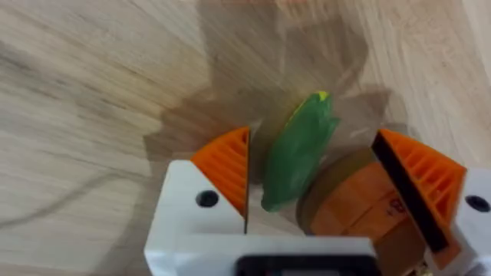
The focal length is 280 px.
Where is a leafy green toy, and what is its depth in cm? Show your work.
Pixel: (299, 146)
Edge pixels: (268, 211), (325, 92)
Size in the image = sqrt((325 - 268)^2 + (211 - 92)^2) = 132 px
Physical size ≈ 10.0 cm
Depth = focal length * physical size / size in the image = 280 * 10.0 / 132 = 21.2 cm
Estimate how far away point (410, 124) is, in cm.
25.3
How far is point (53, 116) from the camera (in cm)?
14.4
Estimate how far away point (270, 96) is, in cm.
18.4
